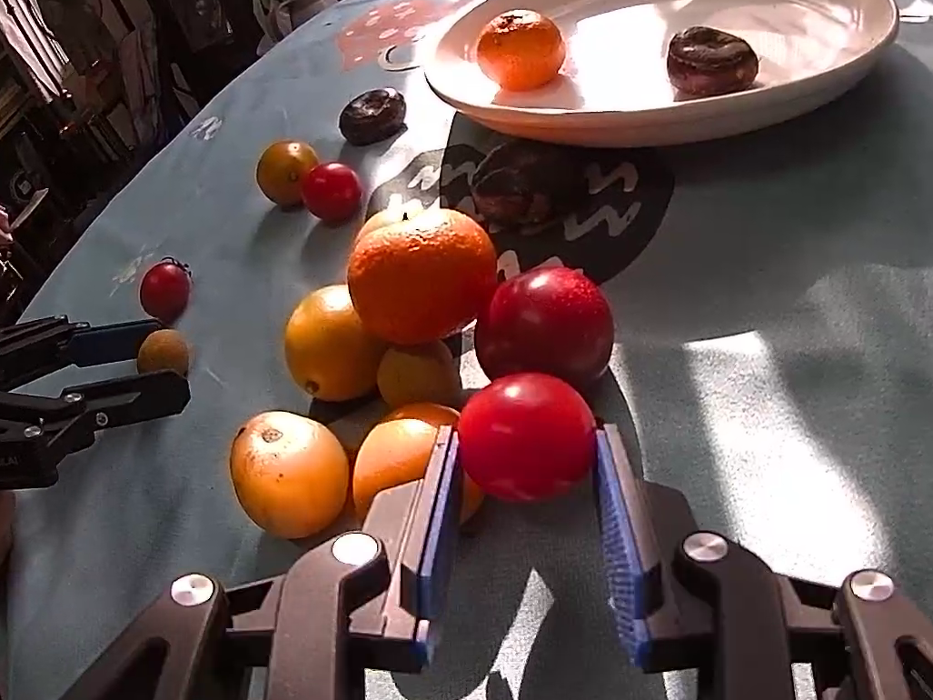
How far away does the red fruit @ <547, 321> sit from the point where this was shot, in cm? around 14.4 cm
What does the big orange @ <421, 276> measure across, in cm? around 4.4 cm
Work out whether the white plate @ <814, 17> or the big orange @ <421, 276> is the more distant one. the white plate
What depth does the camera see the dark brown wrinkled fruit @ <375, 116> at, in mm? around 307 mm
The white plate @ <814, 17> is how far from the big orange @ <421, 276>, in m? around 0.273 m
